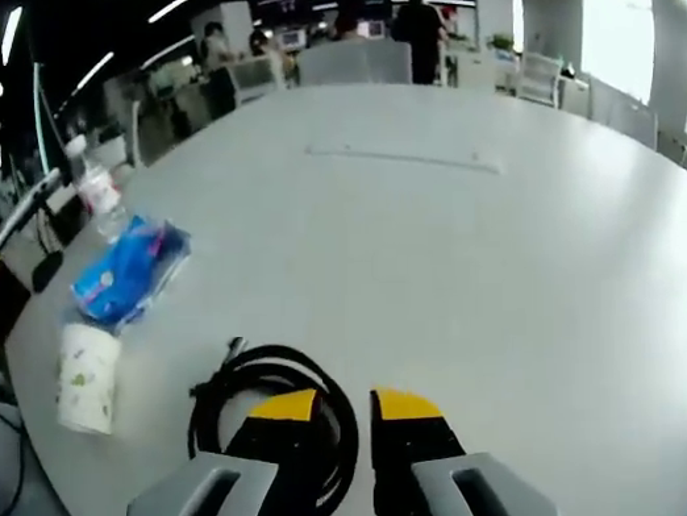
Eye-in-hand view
Prompt: the depth at pixel (384, 231)? Reply in plain English.
Response: Roughly 265 mm.

Prompt: Where along the depth axis is pixel (266, 121), counting from the camera? Reply in plain English.
Response: Around 605 mm.

Prompt: Distance of pixel (196, 79) from the lens? Reply in plain English.
Response: Roughly 3016 mm from the viewpoint.

Prompt: What's the z-distance of pixel (266, 84) from the camera? Reply in plain English.
Response: 2104 mm, roughly.

Prompt: Give me the range from the camera to pixel (325, 75). Reply in plain English.
Response: Estimated at 894 mm.

Prompt: whats closer to the camera pixel (542, 99) or pixel (553, 248)
Reply in plain English.
Response: I'd say pixel (553, 248).

Prompt: How far off is pixel (266, 84) from pixel (266, 121)? Reply in plain English.
Response: Best guess: 2005 mm.

